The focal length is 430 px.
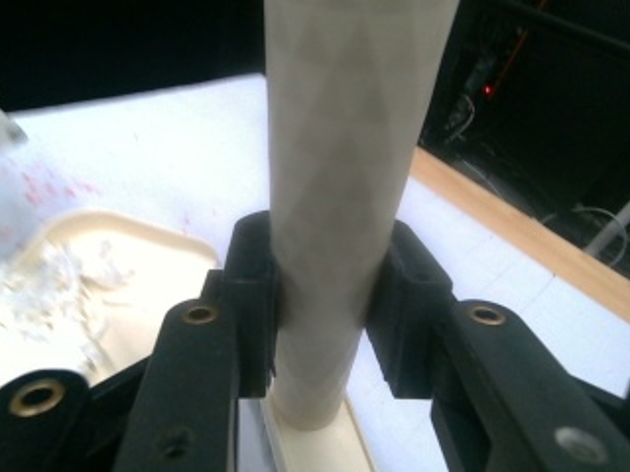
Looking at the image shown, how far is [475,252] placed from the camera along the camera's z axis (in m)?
0.367

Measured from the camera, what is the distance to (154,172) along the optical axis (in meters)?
0.342

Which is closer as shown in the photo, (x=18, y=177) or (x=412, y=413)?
(x=412, y=413)

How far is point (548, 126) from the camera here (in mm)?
1605

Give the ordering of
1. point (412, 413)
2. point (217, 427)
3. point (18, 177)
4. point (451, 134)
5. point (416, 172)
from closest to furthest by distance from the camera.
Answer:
point (217, 427), point (412, 413), point (18, 177), point (416, 172), point (451, 134)

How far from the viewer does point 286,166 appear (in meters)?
0.072

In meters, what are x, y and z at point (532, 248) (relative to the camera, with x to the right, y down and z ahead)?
(0.206, 0.012, 0.422)

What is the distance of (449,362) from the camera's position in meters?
0.075

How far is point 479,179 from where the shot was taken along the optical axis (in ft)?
6.022

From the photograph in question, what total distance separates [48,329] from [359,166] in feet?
0.734

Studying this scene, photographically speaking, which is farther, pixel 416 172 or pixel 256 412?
pixel 416 172

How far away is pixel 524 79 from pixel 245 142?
5.258ft

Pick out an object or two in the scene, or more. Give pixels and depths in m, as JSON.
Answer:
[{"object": "rigid brush handle", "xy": [343, 148], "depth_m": 0.066}]

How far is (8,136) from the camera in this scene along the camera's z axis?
0.159m

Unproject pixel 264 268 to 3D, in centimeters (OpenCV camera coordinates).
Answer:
(-1.0, 0.6, 8.3)

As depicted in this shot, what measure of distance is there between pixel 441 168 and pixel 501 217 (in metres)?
0.089

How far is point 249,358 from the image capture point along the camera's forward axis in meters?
0.081

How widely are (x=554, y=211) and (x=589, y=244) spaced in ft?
0.641
